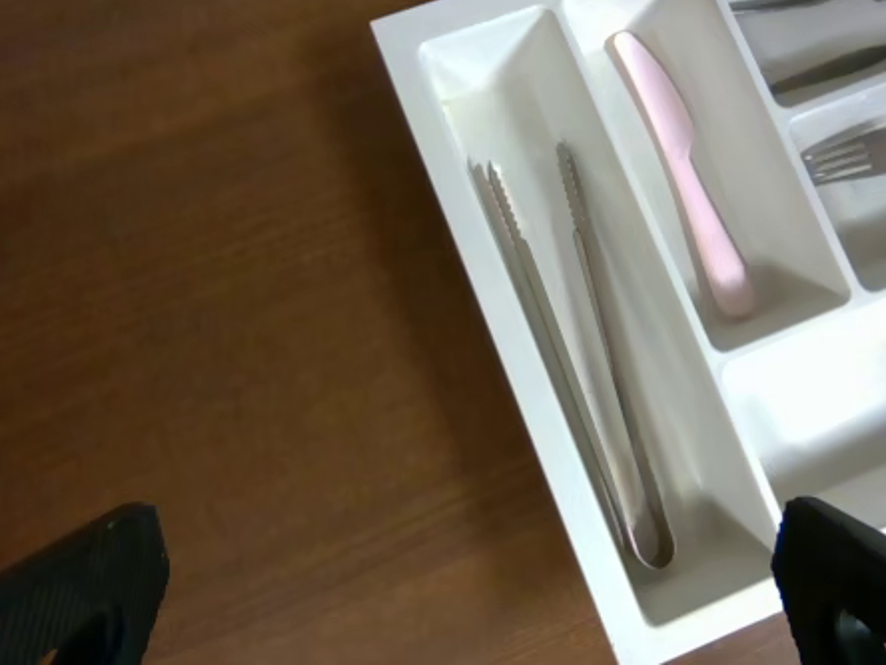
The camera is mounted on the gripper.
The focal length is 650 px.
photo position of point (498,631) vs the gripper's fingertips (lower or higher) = lower
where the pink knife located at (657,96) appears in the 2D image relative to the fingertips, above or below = above
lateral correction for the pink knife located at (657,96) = right
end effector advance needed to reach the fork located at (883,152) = 29 cm
